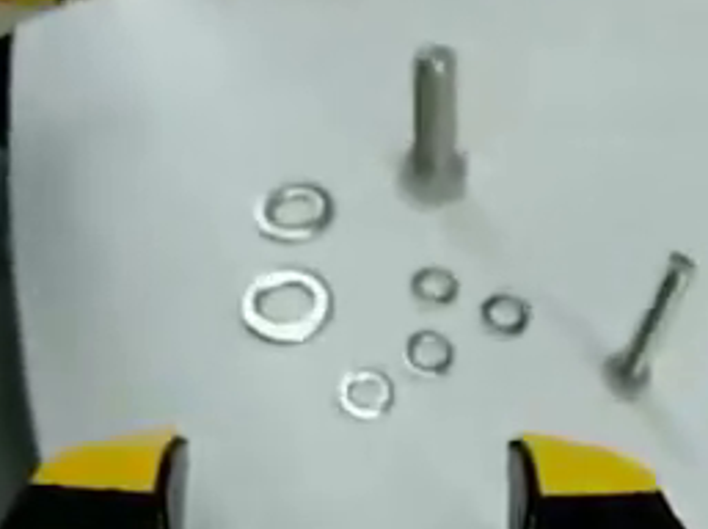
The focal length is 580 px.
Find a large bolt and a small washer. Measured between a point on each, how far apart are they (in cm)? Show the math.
Large bolt: at (433, 174), depth ≈ 25.6 cm
Small washer: at (293, 216), depth ≈ 26.1 cm
Gap across the image ≈ 6.5 cm
Depth gap = 26.1 − 25.6 = 0.5 cm
Total distance = √(gap across the image² + depth gap²) = √(6.5² + 0.5²) = 6.5 cm
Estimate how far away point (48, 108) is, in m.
0.370
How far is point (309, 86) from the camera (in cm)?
34.7
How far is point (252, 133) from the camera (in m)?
0.315
